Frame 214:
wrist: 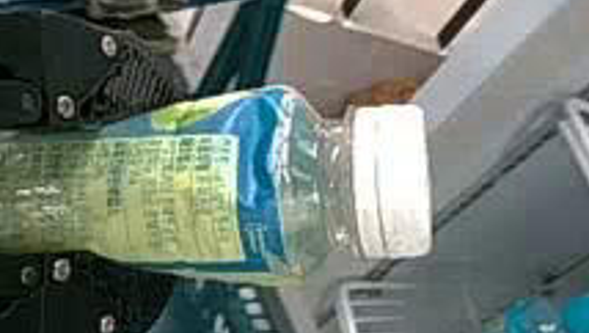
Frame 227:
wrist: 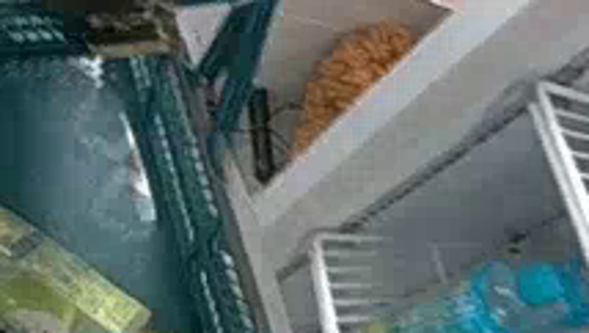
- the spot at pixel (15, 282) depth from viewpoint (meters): 0.25
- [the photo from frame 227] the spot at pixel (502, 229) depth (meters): 0.73
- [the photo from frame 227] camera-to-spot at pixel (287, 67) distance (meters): 1.61
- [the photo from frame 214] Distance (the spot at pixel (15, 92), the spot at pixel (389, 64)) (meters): 1.39
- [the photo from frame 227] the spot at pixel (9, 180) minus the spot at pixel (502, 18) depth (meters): -0.07
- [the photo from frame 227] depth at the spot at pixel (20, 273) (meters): 0.25
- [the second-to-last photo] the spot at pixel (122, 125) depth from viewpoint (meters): 0.16
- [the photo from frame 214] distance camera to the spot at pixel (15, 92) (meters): 0.13
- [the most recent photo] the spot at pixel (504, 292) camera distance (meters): 0.45
